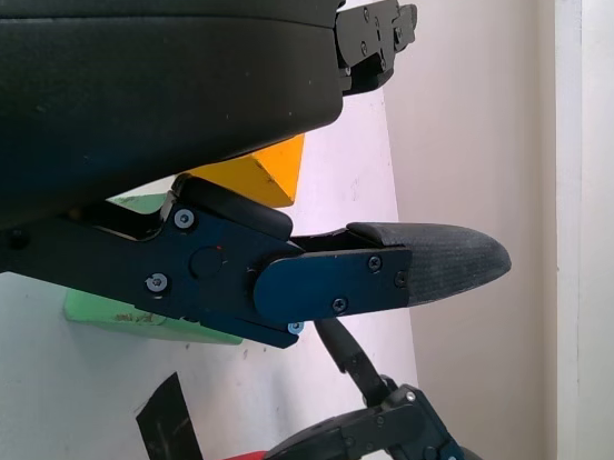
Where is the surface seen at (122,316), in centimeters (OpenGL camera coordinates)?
(-6.3, -3.0, -15.0)

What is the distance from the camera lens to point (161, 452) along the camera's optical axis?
191 millimetres

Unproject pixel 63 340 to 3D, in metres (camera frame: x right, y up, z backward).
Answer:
(-0.084, -0.038, -0.150)

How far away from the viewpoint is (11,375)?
0.442 ft

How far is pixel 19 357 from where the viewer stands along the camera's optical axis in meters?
0.137

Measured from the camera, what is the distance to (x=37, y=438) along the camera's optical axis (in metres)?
0.141

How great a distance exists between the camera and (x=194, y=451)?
211 millimetres

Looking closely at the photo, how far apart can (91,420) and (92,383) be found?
0.042 ft

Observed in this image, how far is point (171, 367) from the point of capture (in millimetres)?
203

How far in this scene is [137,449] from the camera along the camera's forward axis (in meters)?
0.178

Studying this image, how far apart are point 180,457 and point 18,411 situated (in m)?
0.087

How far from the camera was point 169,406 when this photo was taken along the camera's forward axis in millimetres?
198

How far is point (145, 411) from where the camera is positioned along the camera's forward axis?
0.184 meters

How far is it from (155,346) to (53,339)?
5.1 cm

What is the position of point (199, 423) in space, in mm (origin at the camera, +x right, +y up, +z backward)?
(-53, -96, -218)

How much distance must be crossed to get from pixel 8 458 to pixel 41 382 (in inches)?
0.86
